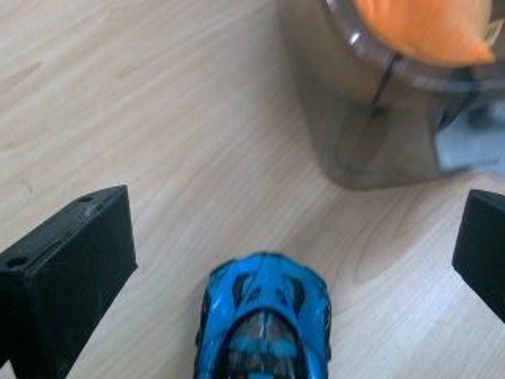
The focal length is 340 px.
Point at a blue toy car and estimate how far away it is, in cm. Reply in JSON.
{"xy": [262, 335], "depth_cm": 16.8}
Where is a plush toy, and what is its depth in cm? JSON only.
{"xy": [433, 29], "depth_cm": 17.9}
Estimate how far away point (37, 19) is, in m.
0.280
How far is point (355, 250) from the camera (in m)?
0.210
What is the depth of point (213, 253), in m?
0.207
